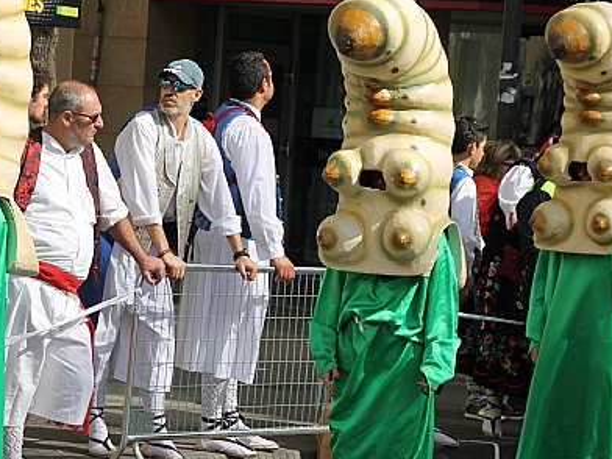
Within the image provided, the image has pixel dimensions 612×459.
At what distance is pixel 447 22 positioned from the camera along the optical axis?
56.6ft

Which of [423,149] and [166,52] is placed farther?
[166,52]

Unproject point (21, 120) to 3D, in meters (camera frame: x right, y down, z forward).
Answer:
(-0.98, -0.37, 6.24)

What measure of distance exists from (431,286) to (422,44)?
0.98m

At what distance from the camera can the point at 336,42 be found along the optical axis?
7290mm

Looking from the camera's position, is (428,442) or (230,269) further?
(230,269)

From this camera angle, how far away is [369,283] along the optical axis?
24.4ft

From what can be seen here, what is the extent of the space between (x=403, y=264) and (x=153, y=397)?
6.32ft

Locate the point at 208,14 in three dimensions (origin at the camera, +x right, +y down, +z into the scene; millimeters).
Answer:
(-989, -2177, 18463)

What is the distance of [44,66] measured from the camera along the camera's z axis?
40.2 ft

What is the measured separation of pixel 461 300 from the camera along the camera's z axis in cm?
1096

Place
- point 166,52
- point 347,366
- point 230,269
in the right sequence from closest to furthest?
point 347,366 < point 230,269 < point 166,52

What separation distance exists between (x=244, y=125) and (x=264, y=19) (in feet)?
31.4

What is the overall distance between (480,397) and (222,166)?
324 centimetres

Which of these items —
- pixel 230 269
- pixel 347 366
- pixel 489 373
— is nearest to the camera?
pixel 347 366

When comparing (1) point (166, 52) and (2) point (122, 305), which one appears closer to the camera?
(2) point (122, 305)

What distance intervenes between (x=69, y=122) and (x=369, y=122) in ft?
4.49

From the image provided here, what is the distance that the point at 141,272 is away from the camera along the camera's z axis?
853cm

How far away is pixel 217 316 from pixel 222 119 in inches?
41.9

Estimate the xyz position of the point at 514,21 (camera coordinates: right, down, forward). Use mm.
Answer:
(1363, -1363, 11937)

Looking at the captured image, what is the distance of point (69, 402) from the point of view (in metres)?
8.07

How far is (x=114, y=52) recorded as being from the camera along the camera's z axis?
58.8 feet

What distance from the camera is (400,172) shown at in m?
7.29
